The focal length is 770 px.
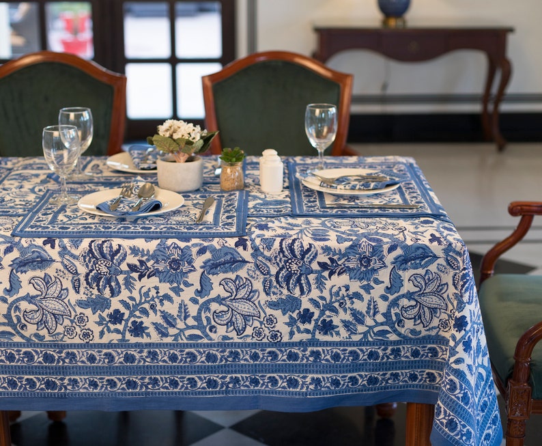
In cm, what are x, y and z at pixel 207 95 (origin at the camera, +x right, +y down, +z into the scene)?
(-20, -40, 241)

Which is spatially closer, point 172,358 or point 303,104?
point 172,358

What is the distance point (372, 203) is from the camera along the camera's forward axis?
1.59 metres

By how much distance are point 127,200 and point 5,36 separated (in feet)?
12.7

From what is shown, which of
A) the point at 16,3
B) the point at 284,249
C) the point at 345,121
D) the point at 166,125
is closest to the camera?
the point at 284,249

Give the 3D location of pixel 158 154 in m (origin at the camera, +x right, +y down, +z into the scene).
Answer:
(-0.28, -0.17, 1.93)

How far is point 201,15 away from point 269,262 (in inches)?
153

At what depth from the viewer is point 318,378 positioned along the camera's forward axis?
1.45 meters

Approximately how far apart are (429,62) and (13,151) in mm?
3410

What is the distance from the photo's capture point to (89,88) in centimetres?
242

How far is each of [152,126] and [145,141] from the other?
12cm

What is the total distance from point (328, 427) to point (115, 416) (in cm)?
55

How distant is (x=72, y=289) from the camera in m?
1.40

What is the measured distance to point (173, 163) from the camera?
1675mm

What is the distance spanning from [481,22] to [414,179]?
3528 mm

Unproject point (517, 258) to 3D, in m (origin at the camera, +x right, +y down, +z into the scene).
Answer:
(1.00, 0.14, 3.13)

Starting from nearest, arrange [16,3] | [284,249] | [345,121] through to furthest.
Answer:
[284,249], [345,121], [16,3]

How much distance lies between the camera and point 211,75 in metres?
2.42

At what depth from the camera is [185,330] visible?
1425mm

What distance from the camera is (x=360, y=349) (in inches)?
56.6

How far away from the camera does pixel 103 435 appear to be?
192 centimetres

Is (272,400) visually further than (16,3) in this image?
No
